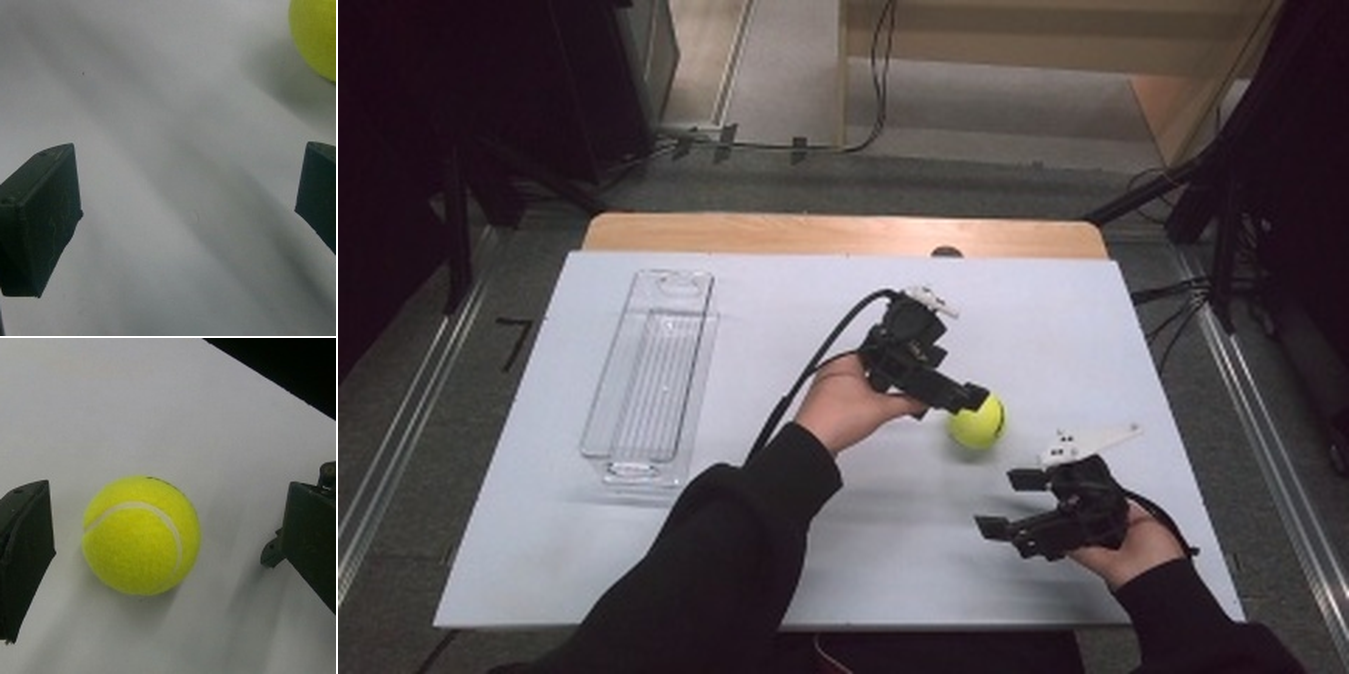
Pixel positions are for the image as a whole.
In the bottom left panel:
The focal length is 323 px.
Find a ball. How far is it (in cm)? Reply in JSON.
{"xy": [141, 535], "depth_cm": 15.5}
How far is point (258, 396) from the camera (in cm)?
32.1
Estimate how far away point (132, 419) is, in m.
0.262
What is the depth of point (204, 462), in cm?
26.5
